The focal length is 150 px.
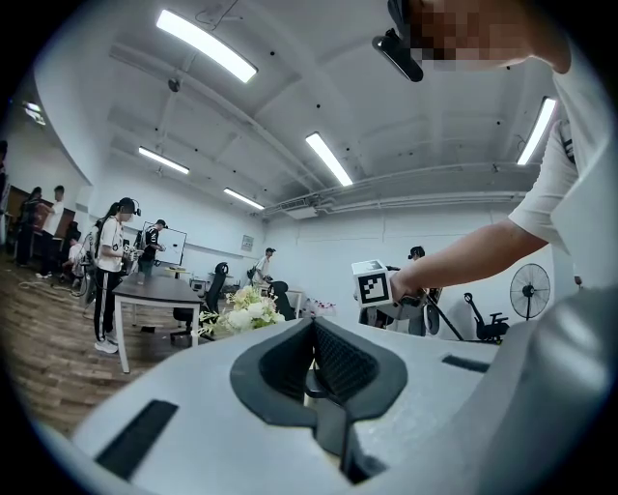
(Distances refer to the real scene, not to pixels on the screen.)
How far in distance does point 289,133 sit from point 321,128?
64.3 centimetres

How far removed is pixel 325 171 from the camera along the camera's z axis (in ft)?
11.384

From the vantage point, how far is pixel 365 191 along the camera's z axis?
3.638 meters

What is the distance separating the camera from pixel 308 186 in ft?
12.215

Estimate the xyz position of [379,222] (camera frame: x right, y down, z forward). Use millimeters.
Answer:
(1703, -579, 3438)

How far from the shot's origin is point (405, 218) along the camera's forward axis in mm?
3099

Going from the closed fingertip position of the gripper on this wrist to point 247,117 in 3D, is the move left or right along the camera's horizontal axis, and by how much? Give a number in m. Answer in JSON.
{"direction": "left", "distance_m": 1.095}

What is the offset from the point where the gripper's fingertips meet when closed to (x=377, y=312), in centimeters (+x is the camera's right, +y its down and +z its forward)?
(12.5, 8.2, 15.5)

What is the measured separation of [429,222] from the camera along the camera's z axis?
107.94 inches

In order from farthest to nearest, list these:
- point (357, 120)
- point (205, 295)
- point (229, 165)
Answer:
1. point (205, 295)
2. point (229, 165)
3. point (357, 120)

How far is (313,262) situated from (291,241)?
1.248 metres

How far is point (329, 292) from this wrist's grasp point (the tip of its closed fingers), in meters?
3.784

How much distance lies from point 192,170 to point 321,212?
4014 millimetres

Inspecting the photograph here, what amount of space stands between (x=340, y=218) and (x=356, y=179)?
45.60 inches

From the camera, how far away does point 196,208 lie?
12.481 ft

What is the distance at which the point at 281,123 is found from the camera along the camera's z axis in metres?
2.241

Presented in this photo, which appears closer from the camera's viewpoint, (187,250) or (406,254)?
(406,254)

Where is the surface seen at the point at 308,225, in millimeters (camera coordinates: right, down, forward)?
(-81, -660, 4723)

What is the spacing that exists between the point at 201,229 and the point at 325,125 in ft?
14.632

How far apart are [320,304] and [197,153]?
4805mm

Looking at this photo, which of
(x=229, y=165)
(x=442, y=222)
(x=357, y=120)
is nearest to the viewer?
(x=357, y=120)

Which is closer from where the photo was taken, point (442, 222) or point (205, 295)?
point (442, 222)

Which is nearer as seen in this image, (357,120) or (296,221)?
(357,120)

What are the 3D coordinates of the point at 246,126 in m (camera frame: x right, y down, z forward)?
(-1.201, -2.242, 2.143)

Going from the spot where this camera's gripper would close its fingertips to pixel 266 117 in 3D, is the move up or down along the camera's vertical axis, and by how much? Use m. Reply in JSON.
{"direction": "up", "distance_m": 2.417}

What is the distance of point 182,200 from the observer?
11.197ft

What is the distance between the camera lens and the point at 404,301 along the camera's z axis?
10.02 inches
